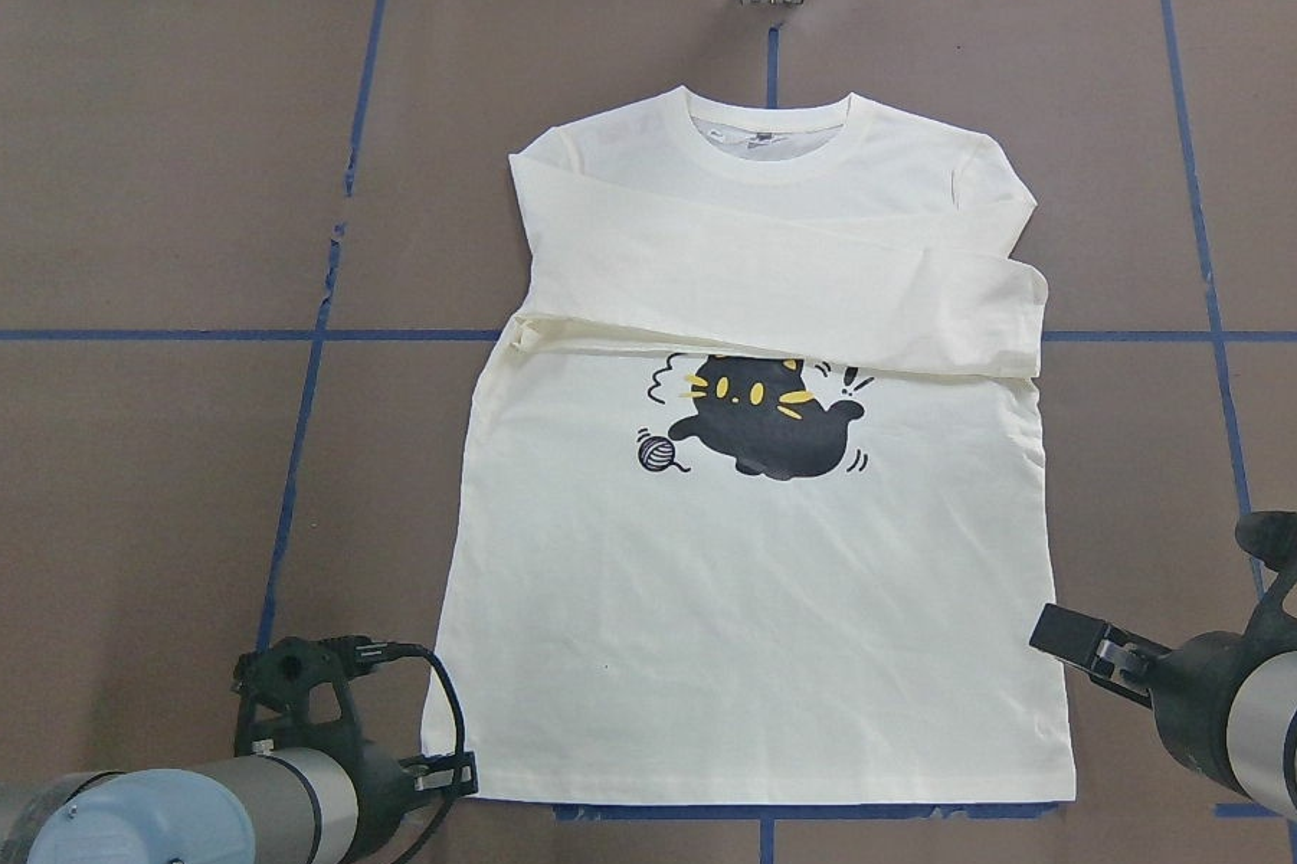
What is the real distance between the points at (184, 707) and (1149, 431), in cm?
81.3
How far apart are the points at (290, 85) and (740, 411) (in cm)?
56.6
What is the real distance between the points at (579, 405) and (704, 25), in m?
0.433
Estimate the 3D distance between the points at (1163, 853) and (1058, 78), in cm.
72.2
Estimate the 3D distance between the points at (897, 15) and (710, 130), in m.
0.236
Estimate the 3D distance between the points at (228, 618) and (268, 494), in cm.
10.4
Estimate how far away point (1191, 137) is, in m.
0.979
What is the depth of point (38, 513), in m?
0.829
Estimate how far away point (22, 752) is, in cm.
76.3
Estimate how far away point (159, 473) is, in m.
0.851
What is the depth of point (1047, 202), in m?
0.949
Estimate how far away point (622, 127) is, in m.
0.972
